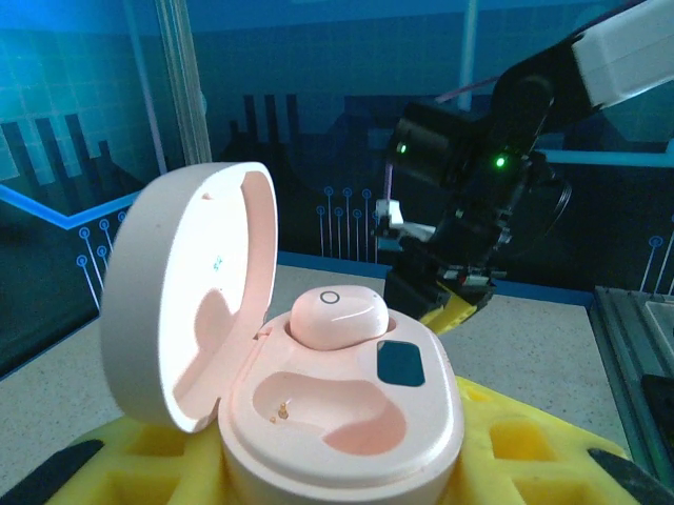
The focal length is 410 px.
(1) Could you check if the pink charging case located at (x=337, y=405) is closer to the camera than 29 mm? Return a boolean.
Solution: false
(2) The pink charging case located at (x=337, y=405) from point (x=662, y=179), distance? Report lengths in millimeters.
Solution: 680 mm
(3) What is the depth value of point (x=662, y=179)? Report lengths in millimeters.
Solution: 561 mm
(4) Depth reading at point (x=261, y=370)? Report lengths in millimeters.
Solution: 72 mm
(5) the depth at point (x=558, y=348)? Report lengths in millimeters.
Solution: 521 mm
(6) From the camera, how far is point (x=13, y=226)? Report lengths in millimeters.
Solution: 533 mm
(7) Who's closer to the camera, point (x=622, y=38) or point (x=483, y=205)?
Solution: point (x=622, y=38)
